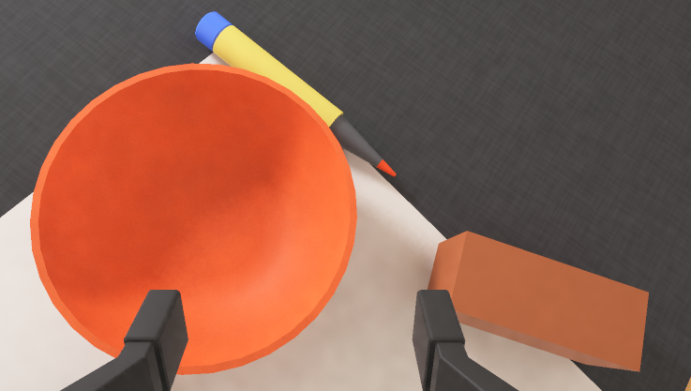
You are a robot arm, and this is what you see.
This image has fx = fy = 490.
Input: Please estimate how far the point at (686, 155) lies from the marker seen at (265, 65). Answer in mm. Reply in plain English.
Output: Straight-line distance, the point at (686, 155) to the marker seen at (265, 65): 247 mm.
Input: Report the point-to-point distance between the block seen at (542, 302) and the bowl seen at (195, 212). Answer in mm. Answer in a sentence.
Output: The distance from the block seen at (542, 302) to the bowl seen at (195, 212) is 163 mm.
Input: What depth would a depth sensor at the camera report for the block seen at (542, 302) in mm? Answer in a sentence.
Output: The distance between the lens and the block seen at (542, 302) is 217 mm.
